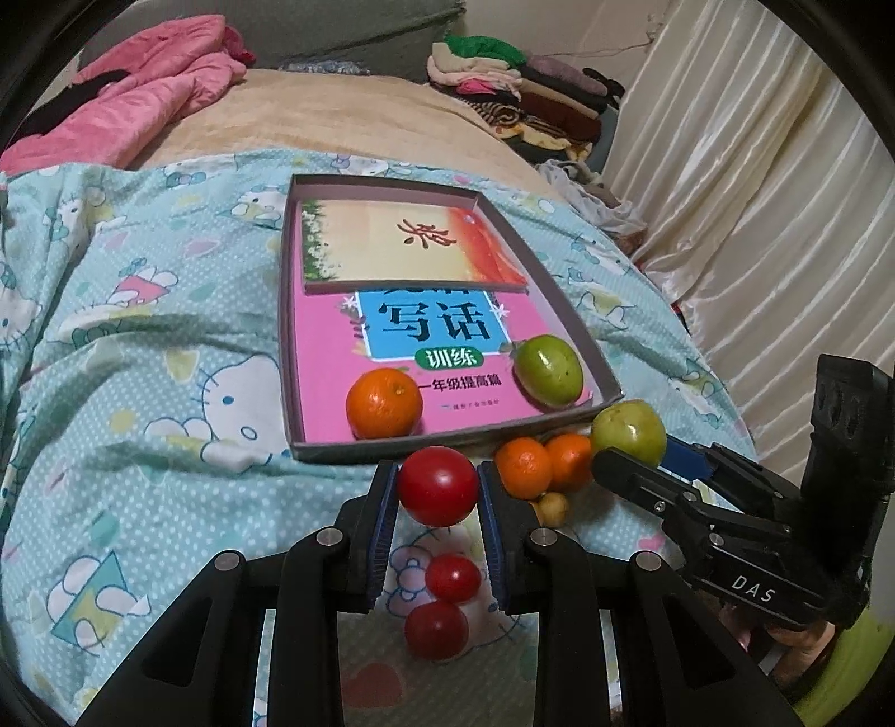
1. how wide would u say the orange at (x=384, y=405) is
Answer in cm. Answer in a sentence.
To fit around the orange at (x=384, y=405), the fingers should spread 3.9 cm.
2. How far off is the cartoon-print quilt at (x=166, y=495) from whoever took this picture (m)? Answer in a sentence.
The range from the camera to the cartoon-print quilt at (x=166, y=495) is 0.129 m.
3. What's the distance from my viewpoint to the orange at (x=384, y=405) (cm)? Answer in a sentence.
The z-distance from the camera to the orange at (x=384, y=405) is 16.6 cm.
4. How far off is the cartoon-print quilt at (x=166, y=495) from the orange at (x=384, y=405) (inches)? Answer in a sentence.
The cartoon-print quilt at (x=166, y=495) lies at a distance from the orange at (x=384, y=405) of about 5.1 in.
